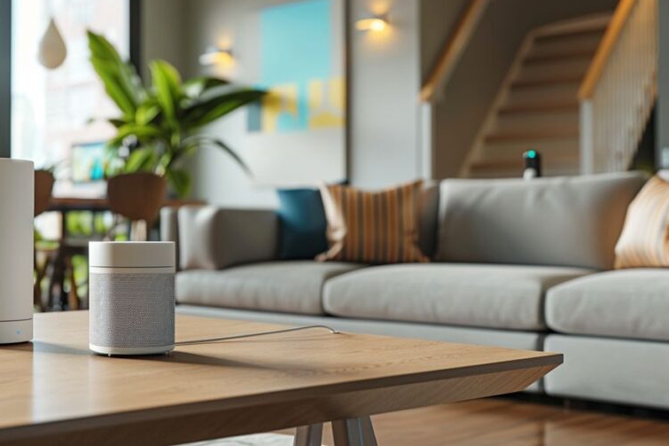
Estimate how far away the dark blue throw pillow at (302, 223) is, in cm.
451.2
